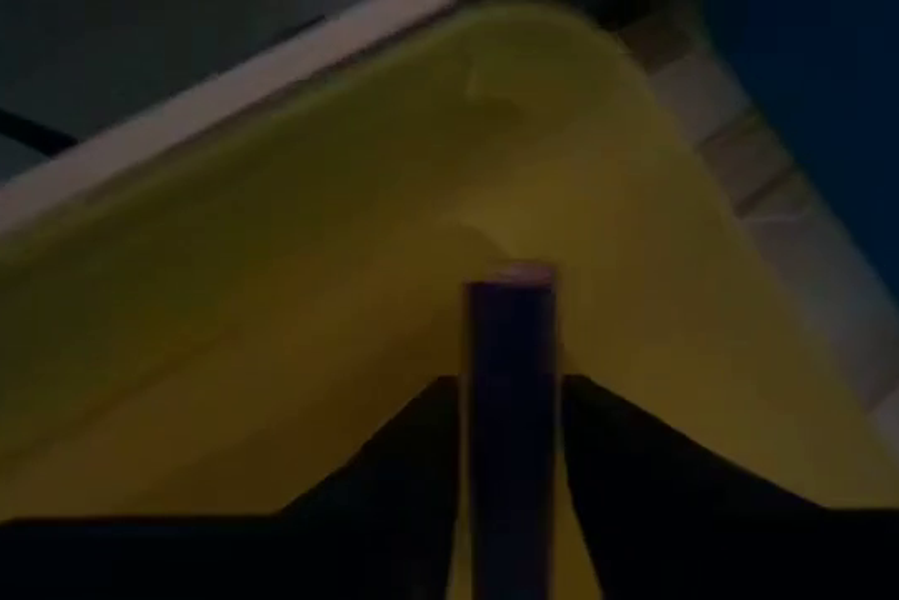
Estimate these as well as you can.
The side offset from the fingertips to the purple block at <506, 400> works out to 0.002 m to the left.
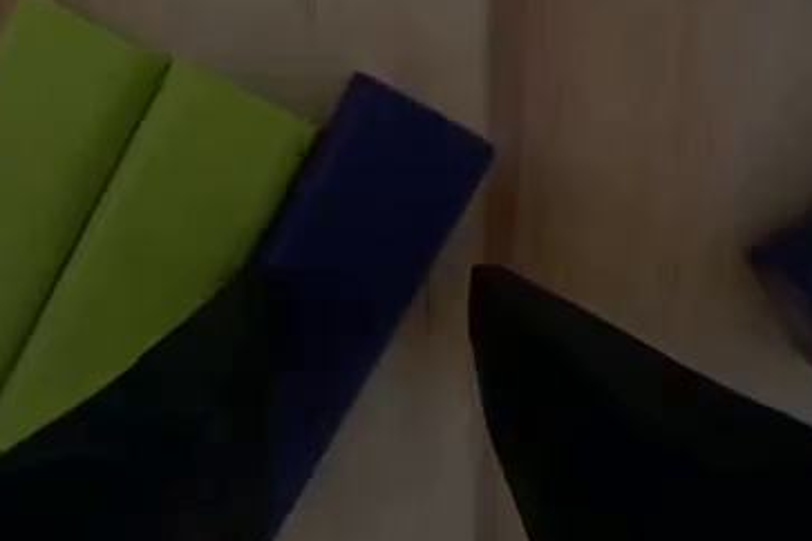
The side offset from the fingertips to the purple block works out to 0.003 m to the left.
